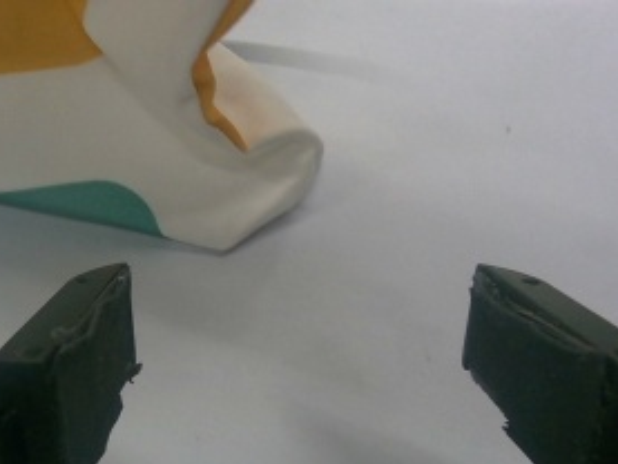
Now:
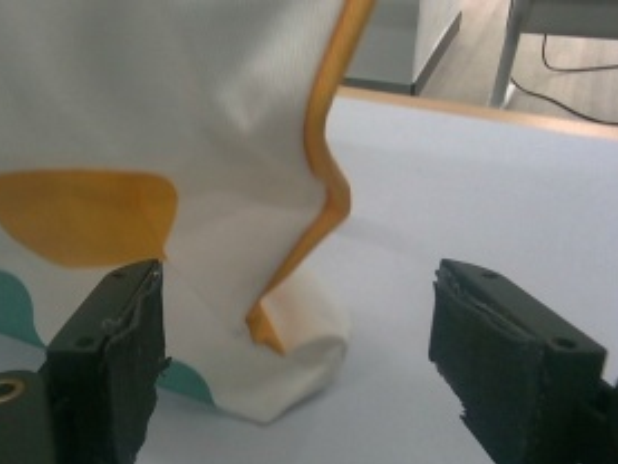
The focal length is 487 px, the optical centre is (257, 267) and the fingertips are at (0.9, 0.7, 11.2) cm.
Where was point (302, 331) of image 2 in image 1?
[265, 125]
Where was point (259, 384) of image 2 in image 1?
[214, 204]
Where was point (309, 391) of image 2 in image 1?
[276, 211]
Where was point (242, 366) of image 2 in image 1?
[191, 183]
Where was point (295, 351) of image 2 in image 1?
[258, 147]
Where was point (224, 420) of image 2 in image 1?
[172, 251]
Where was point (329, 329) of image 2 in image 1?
[298, 125]
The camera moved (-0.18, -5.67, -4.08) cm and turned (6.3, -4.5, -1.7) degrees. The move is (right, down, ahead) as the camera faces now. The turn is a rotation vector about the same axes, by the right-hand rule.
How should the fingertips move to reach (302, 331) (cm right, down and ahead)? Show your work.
In image 1: (265, 125)
Lens distortion: small
Without the rotation = (265, 125) rotated by (-6.3, 4.5, 1.7) degrees = (306, 182)
Disparity in y = 182 - 331 = -149 px
Pixels from centre = 182 - 267 = -85 px
Depth = (focal length * move down - pixels from centre * move ahead) / disparity = (487 * (-5.67) - (-85) * (-4.08)) / (-149) = (-2761.29 - 346.8) / (-149) = -3108.09 / (-149) = 20.9 cm
Right of the camera = (x - centre x) * depth / focal length = (302 - 257) * 20.9 / 487 = 1.9 cm
Down from the camera = (y - centre y) * depth / focal length = (331 - 267) * 20.9 / 487 = 2.7 cm
From the fingertips = (right, down, depth) - fingertips = (1.9, 2.7, 20.9) - (0.9, 0.7, 11.2) = (1.0, 2.0, 9.7) cm
Between the fingers? no
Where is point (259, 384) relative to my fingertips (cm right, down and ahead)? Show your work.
In image 1: (214, 204)
Lens distortion: small
Without the rotation = (214, 204) rotated by (-6.3, 4.5, 1.7) degrees = (254, 257)
Disparity in y = 257 - 384 = -127 px
Pixels from centre = 257 - 267 = -10 px
Depth = (focal length * move down - pixels from centre * move ahead) / disparity = (487 * (-5.67) - (-10) * (-4.08)) / (-127) = (-2761.29 - 40.8) / (-127) = -2802.09 / (-127) = 22.1 cm
Right of the camera = (x - centre x) * depth / focal length = (259 - 257) * 22.1 / 487 = 0.1 cm
Down from the camera = (y - centre y) * depth / focal length = (384 - 267) * 22.1 / 487 = 5.3 cm
From the fingertips = (right, down, depth) - fingertips = (0.1, 5.3, 22.1) - (0.9, 0.7, 11.2) = (-0.8, 4.6, 10.9) cm
Between the fingers? no
